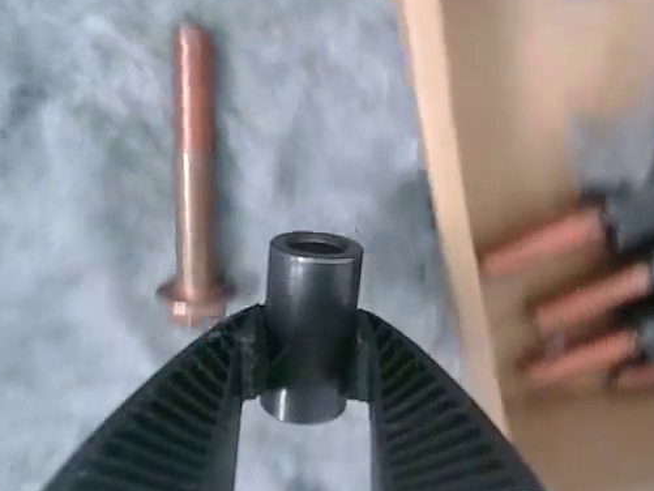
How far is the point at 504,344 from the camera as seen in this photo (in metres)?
0.17

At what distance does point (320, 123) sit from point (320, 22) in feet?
0.08

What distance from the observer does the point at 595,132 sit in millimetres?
144

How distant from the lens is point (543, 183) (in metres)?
0.15

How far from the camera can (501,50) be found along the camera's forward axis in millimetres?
137

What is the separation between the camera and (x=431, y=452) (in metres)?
0.09

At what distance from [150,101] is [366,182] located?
0.185 ft

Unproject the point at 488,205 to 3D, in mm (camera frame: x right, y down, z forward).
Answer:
(42, -10, 151)

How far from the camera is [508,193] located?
0.492 ft

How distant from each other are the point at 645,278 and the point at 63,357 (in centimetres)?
15.7

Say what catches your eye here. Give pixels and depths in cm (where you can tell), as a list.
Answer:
- black sleeve (315,278): 10.9 cm
- carpet (35,76): 14.3 cm
- cardboard box (419,115)

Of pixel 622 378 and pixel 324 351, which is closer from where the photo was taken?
pixel 324 351

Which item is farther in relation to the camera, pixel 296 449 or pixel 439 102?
pixel 296 449

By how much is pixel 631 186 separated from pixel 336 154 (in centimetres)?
7.5

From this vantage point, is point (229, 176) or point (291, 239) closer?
point (291, 239)

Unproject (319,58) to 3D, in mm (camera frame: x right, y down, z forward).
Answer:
(-2, -45, 139)

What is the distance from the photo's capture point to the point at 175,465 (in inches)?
3.36

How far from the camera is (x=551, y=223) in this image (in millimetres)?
148
